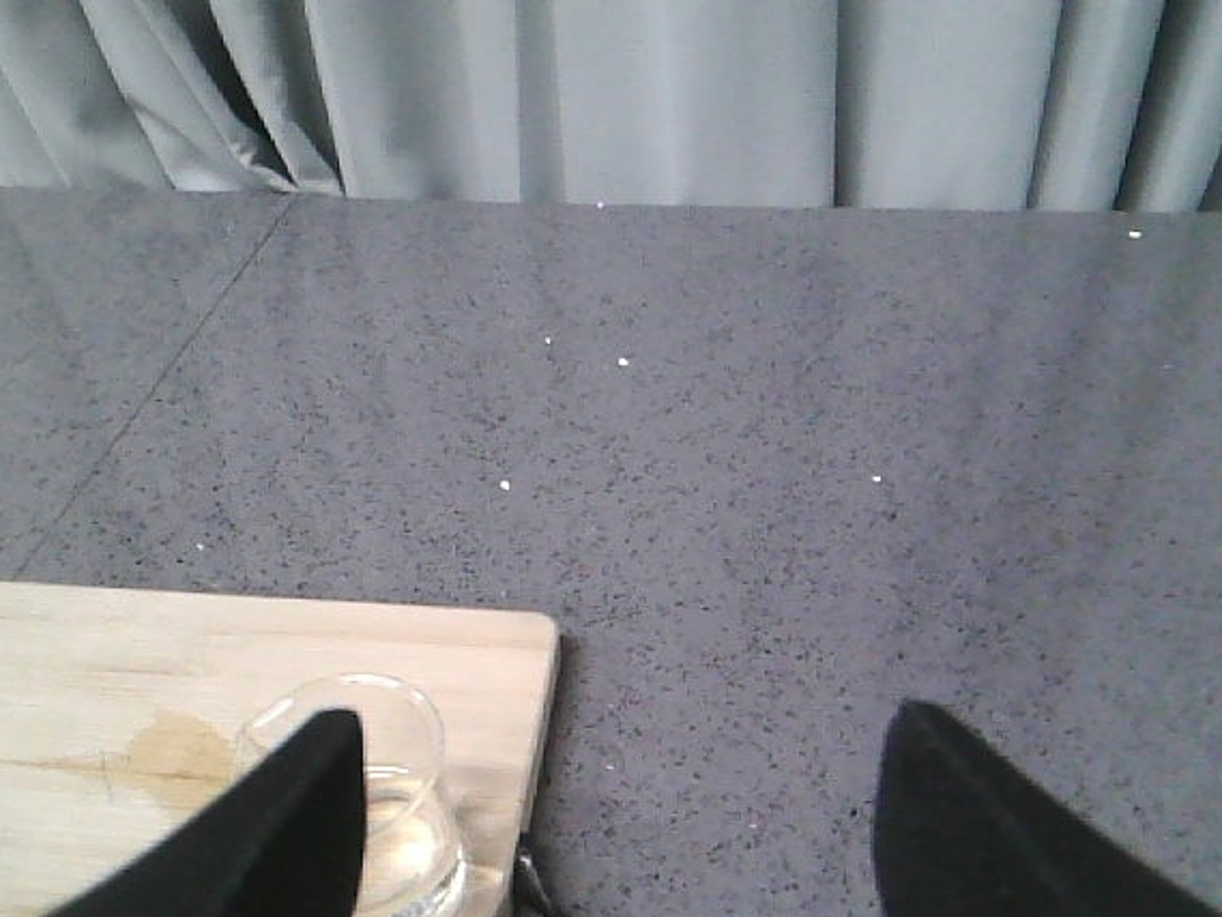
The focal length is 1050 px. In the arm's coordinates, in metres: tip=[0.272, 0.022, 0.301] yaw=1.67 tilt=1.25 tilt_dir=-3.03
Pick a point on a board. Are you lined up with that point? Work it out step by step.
Board: at (99, 703)
Where the gripper would land if it went straight down: below the image
Offset right in the image ≈ -0.181 m
Offset up in the image ≈ 0.152 m
Image right, in the arm's axes = (cos(yaw), sin(yaw)) = (cos(1.67), sin(1.67)) = (-0.099, 0.995)
Image up, in the arm's axes = (-sin(yaw), cos(yaw)) = (-0.995, -0.099)
Move = offset right × image right + offset up × image up = -0.181 × (-0.099, 0.995) + 0.152 × (-0.995, -0.099) = (-0.133, -0.195) m
Goal = tip + move = (0.272, 0.022) + (-0.133, -0.195) = (0.139, -0.173) m
Length of the move = √((-0.133)² + (-0.195)²) = 0.236 m
Lined up (within 0.02 m)? 0.236 ≥ 0.02, so no
